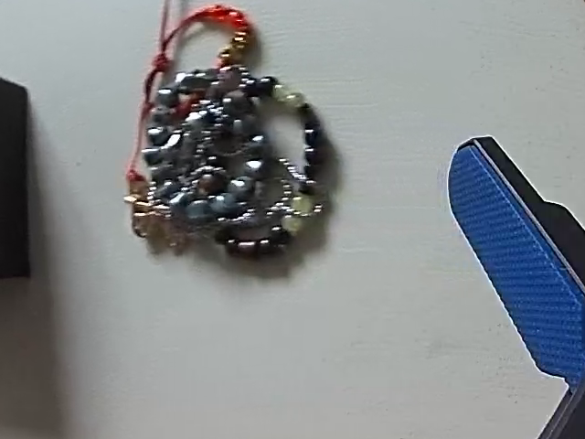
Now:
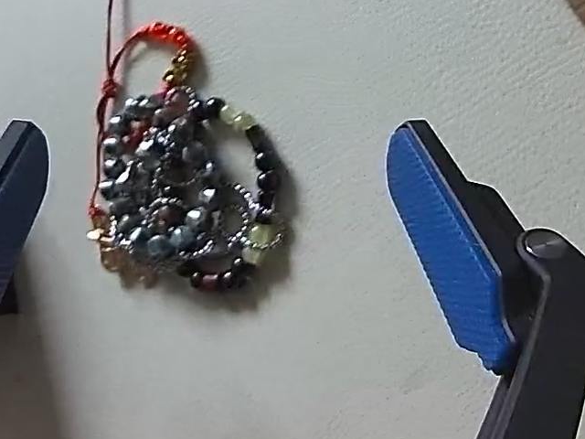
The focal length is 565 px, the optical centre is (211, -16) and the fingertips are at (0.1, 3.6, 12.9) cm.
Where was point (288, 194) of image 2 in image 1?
[332, 169]
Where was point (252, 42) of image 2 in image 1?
[309, 31]
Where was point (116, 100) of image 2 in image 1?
[166, 73]
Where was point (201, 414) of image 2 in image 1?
[216, 382]
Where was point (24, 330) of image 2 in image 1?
[33, 294]
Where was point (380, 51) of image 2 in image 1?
[431, 51]
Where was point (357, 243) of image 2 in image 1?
[395, 218]
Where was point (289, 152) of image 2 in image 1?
[336, 130]
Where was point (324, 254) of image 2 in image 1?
[361, 227]
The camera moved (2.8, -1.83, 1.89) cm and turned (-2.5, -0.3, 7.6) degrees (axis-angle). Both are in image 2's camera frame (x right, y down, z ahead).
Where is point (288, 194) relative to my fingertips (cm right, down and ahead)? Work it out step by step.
Same point in image 1: (332, 169)
Lens distortion: large, but it mostly cancels out here
Corrected for the turn = (332, 169) rotated by (2.5, 0.3, -7.6) degrees = (355, 125)
Disparity in y = 125 − 194 = -69 px
Pixels from centre = 125 − (-16) = 141 px
Depth = (focal length × move down − pixels from centre × move ahead) ÷ disparity = (565 × (-1.83) − 141 × 1.89) ÷ (-69) = (-1033.95 − 266.49) ÷ (-69) = -1300.44 ÷ (-69) = 18.8 cm
Right of the camera ≈ 2.7 cm
Down from the camera ≈ 7.4 cm
Offset = (right, down, depth) − fingertips = (2.7, 7.4, 18.8) − (0.1, 3.6, 12.9) = (2.6, 3.8, 5.9) cm
If I closed now, would that point be between the fingertips? no
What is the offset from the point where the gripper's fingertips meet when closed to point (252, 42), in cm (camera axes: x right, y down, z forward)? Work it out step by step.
Same point in image 1: (309, 31)
Lens distortion: small
Corrected for the turn = (309, 31) rotated by (2.5, 0.3, -7.6) degrees = (316, -7)
Disparity in x = 316 − 252 = 64 px
Pixels from centre = 316 − 211 = 105 px
Depth = (focal length × move right − pixels from centre × move ahead) ÷ disparity = (565 × 2.8 − 105 × 1.89) ÷ 64 = (1582 − 198.45) ÷ 64 = 1383.55 ÷ 64 = 21.6 cm
Right of the camera = (x − centre x) × depth ÷ focal length = (252 − 211) × 21.6 ÷ 565 = 1.6 cm
Down from the camera = (y − centre y) × depth ÷ focal length = (42 − (-16)) × 21.6 ÷ 565 = 2.2 cm
Offset = (right, down, depth) − fingertips = (1.6, 2.2, 21.6) − (0.1, 3.6, 12.9) = (1.5, -1.4, 8.7) cm
If I closed now, would that point be between the fingertips? no
